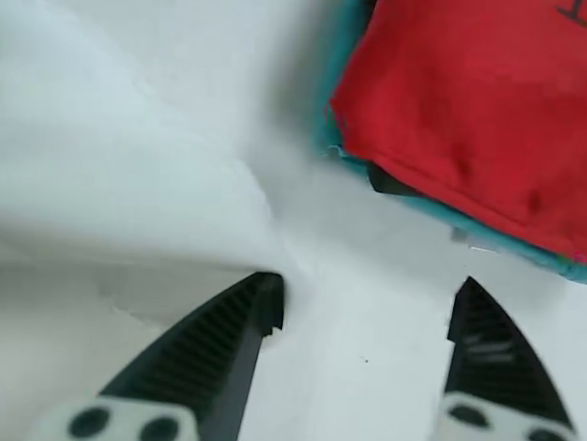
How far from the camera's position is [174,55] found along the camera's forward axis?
18.4cm

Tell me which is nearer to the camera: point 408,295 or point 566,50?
point 566,50

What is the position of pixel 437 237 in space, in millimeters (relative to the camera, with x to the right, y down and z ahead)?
(69, 8, 205)

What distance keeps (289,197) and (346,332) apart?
6.5cm

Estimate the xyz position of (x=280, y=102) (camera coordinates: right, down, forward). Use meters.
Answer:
(-0.006, -0.053, 0.193)

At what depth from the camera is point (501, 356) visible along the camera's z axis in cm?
9.0

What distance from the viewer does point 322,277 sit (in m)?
0.190

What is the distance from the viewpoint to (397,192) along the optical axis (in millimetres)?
159

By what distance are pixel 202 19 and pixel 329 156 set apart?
8.0 cm

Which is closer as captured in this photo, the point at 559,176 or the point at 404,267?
the point at 559,176

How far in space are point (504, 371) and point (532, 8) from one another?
13.8cm

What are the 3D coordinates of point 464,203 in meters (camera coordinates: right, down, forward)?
(0.062, -0.006, 0.156)

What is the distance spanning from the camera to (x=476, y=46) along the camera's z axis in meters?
0.148

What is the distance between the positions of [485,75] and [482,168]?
0.032 m

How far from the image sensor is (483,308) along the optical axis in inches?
4.24

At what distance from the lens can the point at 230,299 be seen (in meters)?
0.115

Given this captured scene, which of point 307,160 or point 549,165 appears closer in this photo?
point 549,165

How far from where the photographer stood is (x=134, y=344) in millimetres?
168

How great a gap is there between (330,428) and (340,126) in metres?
0.126

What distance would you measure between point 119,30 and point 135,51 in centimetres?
1.0

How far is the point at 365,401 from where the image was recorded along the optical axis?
0.621 feet
